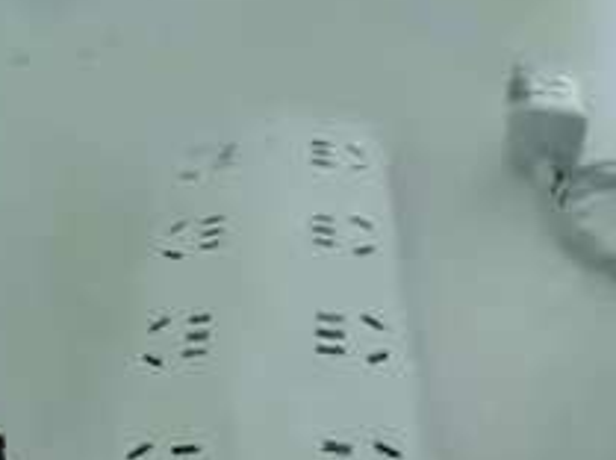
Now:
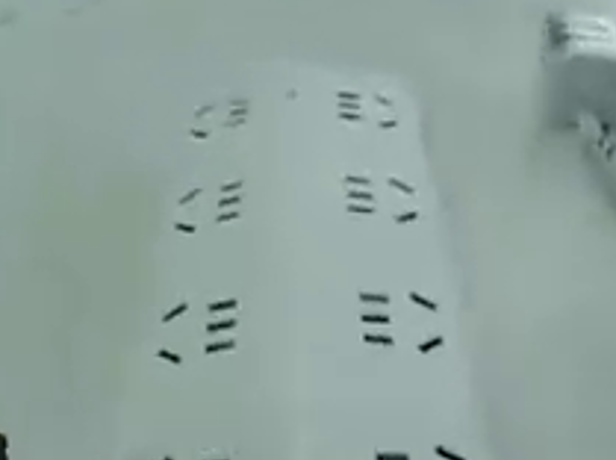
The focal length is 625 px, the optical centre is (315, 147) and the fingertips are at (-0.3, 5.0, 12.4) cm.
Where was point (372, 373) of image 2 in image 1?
[324, 378]
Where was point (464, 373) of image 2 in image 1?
[406, 381]
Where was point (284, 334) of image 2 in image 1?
[251, 344]
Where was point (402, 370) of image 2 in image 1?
[350, 377]
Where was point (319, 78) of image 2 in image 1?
[298, 126]
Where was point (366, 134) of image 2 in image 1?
[337, 177]
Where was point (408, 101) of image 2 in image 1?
[377, 149]
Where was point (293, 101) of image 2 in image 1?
[272, 147]
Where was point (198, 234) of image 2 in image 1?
[183, 260]
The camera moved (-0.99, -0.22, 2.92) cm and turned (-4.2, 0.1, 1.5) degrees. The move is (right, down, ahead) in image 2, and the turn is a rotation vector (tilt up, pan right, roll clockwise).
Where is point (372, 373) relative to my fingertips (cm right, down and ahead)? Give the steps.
In image 1: (324, 378)
Lens distortion: small
Corrected for the turn = (324, 378) rotated by (4.2, -0.1, -1.5) degrees = (328, 327)
Shift in y = 327 - 373 = -46 px
Pixels from centre = 327 - 147 = 180 px
Depth = (focal length * move down - pixels from centre * move ahead) / shift = (625 * (-0.22) - 180 * 2.92) / (-46) = (-137.5 - 525.6) / (-46) = -663.1 / (-46) = 14.4 cm
Right of the camera ≈ 1.4 cm
Down from the camera ≈ 5.5 cm
From the fingertips = (right, down, depth) - fingertips = (1.4, 5.5, 14.4) - (-0.3, 5.0, 12.4) = (1.7, 0.5, 2.0) cm
Is that point where the fingertips would close? no
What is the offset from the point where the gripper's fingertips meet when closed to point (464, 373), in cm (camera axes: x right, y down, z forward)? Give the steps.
In image 1: (406, 381)
Lens distortion: large, but it mostly cancels out here
Corrected for the turn = (406, 381) rotated by (4.2, -0.1, -1.5) degrees = (408, 328)
Shift in x = 408 - 464 = -56 px
Pixels from centre = 408 - 315 = 93 px
Depth = (focal length * move right - pixels from centre * move ahead) / shift = (625 * (-0.99) - 93 * 2.92) / (-56) = (-618.75 - 271.56) / (-56) = -890.31 / (-56) = 15.9 cm
Right of the camera ≈ 4.0 cm
Down from the camera ≈ 6.1 cm
From the fingertips = (right, down, depth) - fingertips = (4.0, 6.1, 15.9) - (-0.3, 5.0, 12.4) = (4.3, 1.1, 3.5) cm
Is that point where the fingertips would close? no
